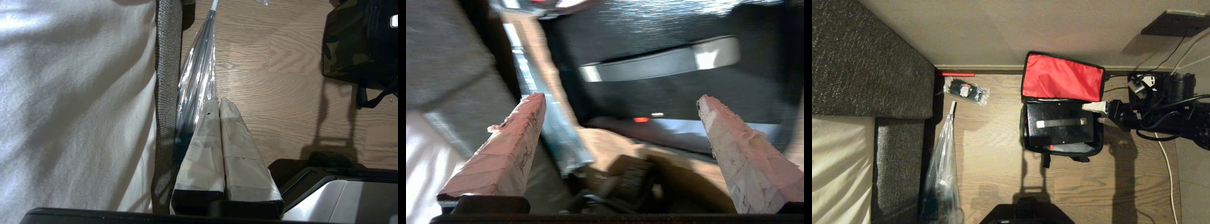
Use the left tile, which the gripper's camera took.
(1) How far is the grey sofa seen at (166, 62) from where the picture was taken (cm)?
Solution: Roughly 32.1 centimeters.
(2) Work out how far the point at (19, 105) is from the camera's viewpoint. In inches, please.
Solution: Around 4.3 inches.
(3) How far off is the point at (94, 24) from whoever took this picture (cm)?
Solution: Looks like 13.9 centimeters.
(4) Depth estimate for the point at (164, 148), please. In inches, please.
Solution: 14.2 inches, roughly.
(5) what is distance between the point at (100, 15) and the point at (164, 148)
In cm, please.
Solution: ~25.5 centimeters
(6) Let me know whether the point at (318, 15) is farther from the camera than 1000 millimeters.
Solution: no
